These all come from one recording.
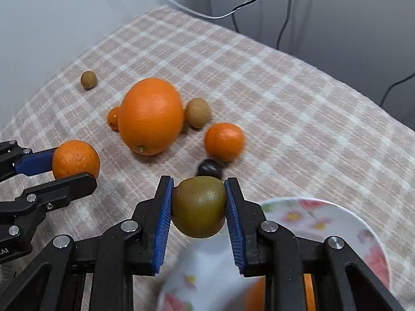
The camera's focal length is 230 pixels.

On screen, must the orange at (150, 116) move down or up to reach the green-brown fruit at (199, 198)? Down.
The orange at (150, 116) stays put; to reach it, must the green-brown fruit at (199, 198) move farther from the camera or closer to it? Farther.
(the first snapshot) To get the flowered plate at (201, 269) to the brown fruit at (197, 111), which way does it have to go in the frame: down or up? Up.
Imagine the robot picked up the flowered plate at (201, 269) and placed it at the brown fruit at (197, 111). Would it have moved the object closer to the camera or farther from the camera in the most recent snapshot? Farther.
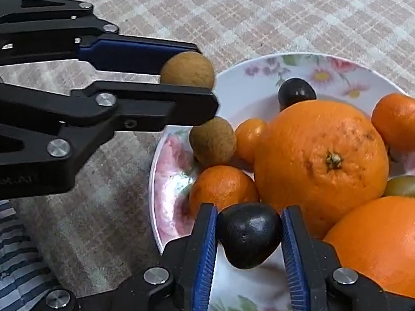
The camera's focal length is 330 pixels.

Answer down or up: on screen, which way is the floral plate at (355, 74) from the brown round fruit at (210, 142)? Up.
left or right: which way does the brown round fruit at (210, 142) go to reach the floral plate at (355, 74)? Right.
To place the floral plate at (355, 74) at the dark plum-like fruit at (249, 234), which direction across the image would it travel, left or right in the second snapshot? Left.
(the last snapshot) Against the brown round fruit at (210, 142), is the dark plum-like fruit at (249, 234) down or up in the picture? Down.
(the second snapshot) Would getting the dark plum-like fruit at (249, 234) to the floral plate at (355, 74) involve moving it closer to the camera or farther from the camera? Farther.
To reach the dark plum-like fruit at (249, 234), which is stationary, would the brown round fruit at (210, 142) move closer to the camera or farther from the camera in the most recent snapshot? Closer.
